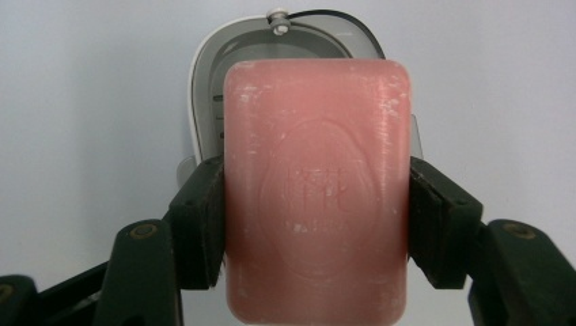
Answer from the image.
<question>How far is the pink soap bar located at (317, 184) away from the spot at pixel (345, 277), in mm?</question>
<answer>27</answer>
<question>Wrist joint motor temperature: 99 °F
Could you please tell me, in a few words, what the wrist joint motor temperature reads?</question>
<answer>It reads 99 °F.</answer>
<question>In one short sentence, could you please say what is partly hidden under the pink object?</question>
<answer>A grey and white object with a rounded end is under the pink bar of soap.</answer>
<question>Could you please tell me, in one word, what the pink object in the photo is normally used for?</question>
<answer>Washing</answer>
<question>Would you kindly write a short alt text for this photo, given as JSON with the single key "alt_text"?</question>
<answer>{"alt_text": "A pink bar of soap held between the dark jaws of a gripper, above a grey and white object with a rounded end on a pale surface."}</answer>
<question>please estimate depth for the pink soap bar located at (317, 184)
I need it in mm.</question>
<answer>79</answer>
